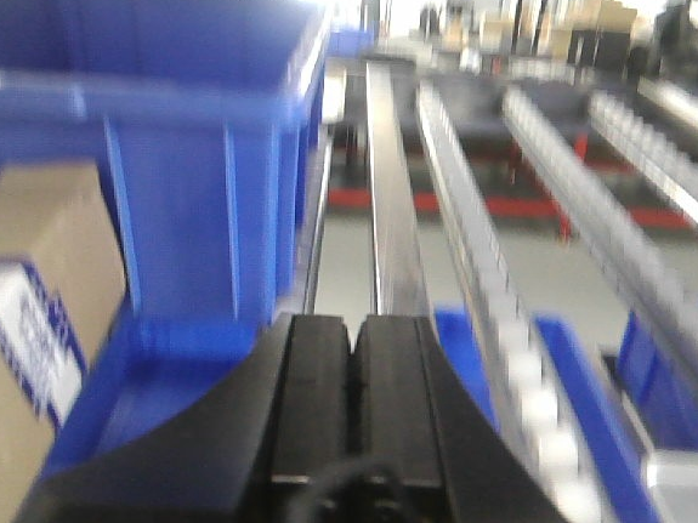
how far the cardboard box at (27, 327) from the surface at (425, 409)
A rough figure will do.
around 27 centimeters
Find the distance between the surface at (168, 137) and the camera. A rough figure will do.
around 33 centimeters
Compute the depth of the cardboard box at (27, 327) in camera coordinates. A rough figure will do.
around 30 centimeters
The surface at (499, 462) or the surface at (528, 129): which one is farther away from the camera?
the surface at (528, 129)
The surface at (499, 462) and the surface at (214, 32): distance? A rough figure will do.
around 73 centimeters
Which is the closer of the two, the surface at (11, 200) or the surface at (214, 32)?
the surface at (11, 200)
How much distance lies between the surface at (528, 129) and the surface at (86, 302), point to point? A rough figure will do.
around 73 centimeters
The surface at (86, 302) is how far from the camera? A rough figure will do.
around 35 centimeters
